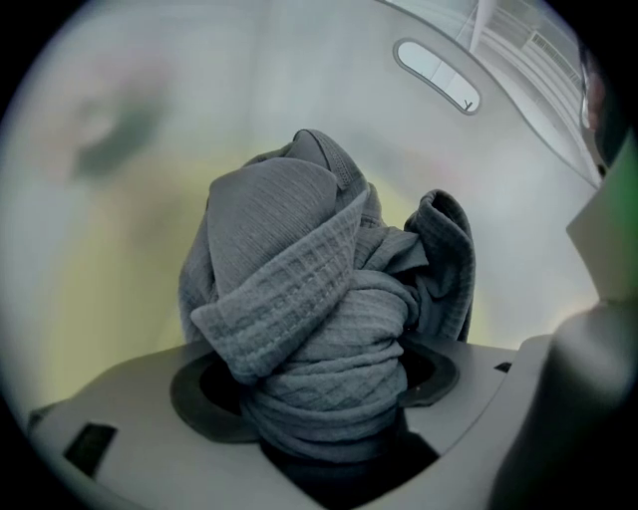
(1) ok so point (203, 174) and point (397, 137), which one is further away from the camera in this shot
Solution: Point (397, 137).
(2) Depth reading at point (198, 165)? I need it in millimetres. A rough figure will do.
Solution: 286 millimeters.
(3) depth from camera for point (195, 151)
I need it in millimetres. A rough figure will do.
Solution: 272 millimeters.
